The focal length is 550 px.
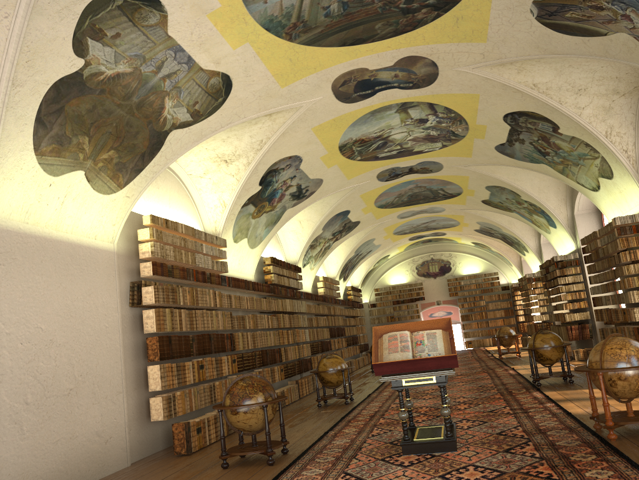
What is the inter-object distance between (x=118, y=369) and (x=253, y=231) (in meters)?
7.62

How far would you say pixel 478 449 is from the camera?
812 centimetres

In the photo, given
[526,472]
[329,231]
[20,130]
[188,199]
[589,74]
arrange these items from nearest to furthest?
[526,472], [20,130], [589,74], [188,199], [329,231]

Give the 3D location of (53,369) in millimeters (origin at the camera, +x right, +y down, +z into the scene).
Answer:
(-4168, 1859, 8686)

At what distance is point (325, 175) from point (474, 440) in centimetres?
1089

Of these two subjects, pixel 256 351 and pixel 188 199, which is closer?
pixel 188 199

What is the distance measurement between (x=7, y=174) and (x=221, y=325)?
6922 millimetres

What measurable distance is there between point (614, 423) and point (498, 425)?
224 centimetres

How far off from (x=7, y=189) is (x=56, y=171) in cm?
93

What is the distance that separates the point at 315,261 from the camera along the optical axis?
25.3 metres

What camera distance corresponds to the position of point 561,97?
12557 millimetres

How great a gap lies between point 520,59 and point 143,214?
8615 mm

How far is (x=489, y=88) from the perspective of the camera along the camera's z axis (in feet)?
42.4

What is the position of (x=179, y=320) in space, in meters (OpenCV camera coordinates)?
(-2.99, 1.48, 11.81)

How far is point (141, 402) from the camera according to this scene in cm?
1107

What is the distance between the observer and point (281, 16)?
947cm

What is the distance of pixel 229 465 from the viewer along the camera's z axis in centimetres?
916

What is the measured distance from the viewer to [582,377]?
15.1 metres

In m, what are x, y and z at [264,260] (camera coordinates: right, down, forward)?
(-1.89, 0.34, 18.93)

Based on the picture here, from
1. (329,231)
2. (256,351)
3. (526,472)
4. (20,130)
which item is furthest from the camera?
(329,231)

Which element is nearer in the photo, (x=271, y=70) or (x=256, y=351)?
(x=271, y=70)

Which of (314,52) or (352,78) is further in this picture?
(352,78)

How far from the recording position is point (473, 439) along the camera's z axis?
883cm
